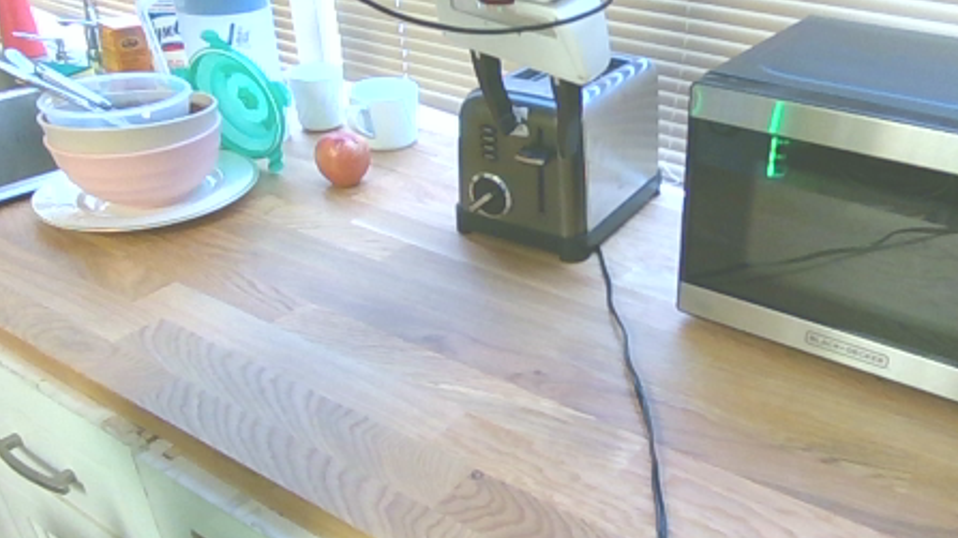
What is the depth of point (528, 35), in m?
0.754
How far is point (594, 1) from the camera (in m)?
0.709
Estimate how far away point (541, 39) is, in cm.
74.5
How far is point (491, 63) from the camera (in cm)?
82.9
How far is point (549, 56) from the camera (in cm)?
75.0
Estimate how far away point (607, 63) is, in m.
0.737
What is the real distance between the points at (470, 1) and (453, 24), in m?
0.044
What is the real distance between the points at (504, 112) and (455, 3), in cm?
11.6
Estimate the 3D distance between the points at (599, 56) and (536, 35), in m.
0.062
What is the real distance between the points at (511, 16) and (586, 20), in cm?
8.9
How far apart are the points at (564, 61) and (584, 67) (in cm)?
2.4
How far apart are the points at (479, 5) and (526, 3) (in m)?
0.087
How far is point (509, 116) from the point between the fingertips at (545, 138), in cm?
4.5
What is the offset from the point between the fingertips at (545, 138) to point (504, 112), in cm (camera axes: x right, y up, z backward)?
-4.1, 2.7, -0.3
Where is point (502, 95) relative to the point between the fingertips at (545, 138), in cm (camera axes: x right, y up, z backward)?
-4.2, 4.1, 0.9
